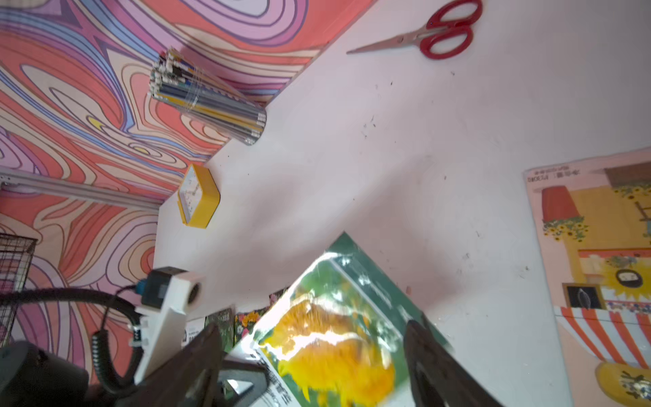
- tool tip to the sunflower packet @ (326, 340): 0.098 m
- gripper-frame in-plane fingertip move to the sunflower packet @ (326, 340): right 0.008 m and down 0.082 m
